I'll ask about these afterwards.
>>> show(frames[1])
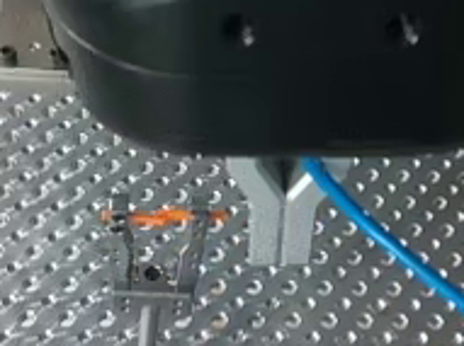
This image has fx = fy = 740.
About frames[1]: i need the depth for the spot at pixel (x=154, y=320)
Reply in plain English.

That's 289 millimeters.

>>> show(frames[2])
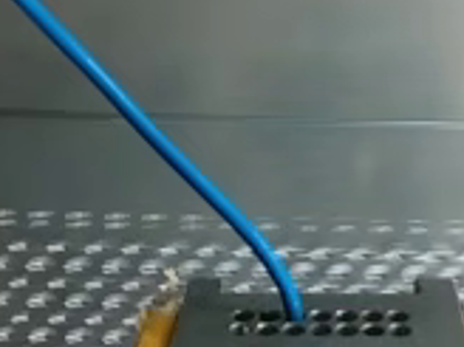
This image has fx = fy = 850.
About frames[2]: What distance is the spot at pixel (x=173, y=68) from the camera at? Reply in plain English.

Maybe 437 millimeters.

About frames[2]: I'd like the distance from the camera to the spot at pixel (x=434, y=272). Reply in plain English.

I'd estimate 443 millimeters.

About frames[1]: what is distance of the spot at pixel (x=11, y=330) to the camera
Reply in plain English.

About 373 millimeters from the camera.

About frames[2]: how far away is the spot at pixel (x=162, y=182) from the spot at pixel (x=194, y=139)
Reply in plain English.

Around 28 millimeters, point to point.

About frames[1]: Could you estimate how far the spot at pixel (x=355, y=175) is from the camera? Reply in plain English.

Roughly 460 millimeters.

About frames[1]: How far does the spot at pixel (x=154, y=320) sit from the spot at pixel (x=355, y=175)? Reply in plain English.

They're about 211 millimeters apart.

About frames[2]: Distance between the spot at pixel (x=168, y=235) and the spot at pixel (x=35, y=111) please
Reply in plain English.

Looks like 93 millimeters.

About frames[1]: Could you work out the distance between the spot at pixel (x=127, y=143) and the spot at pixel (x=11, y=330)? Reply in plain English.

approx 135 millimeters

